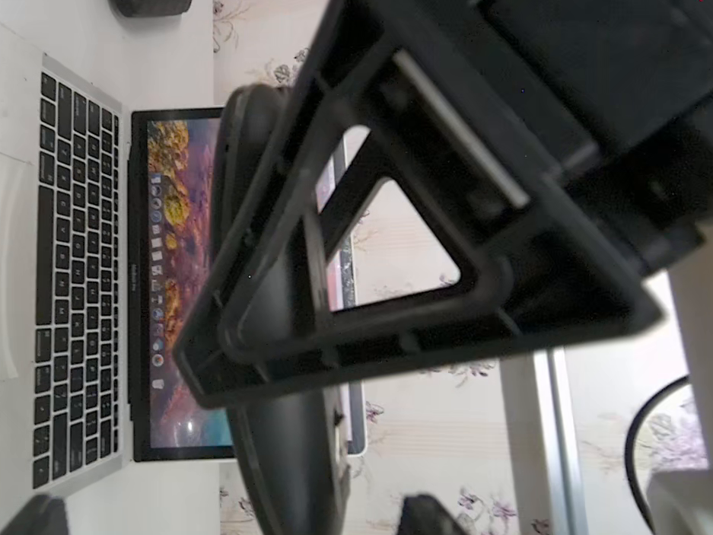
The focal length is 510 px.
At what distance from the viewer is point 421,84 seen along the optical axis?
89mm

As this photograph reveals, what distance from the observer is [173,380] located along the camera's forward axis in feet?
1.421

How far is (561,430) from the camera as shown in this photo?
62.9 centimetres

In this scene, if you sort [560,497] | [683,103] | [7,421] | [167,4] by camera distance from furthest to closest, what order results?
[560,497]
[167,4]
[7,421]
[683,103]

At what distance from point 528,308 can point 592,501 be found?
62.8 cm

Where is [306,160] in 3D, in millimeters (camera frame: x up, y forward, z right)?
(18, 94, -10)

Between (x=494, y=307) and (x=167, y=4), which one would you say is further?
(x=167, y=4)

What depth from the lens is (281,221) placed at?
99 mm

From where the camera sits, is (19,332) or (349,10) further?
(19,332)

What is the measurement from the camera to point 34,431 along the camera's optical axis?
1.013 ft

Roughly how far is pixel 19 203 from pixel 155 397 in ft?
0.660

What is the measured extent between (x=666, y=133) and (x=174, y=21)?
61.1 centimetres

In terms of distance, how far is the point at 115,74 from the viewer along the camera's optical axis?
0.439 m

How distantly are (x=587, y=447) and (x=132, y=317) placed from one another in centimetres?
50.5

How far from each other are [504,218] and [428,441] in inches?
23.70

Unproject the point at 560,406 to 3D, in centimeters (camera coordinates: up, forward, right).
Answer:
(-13.5, 62.8, 20.2)

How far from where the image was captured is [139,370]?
1.401 ft

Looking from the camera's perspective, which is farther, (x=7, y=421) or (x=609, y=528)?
(x=609, y=528)

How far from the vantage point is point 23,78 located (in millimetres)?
309

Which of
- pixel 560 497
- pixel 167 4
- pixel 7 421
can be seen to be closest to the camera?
pixel 7 421

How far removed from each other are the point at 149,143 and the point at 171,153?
23 millimetres

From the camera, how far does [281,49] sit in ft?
2.391

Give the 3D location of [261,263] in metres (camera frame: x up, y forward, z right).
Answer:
(0.001, 0.103, -0.020)
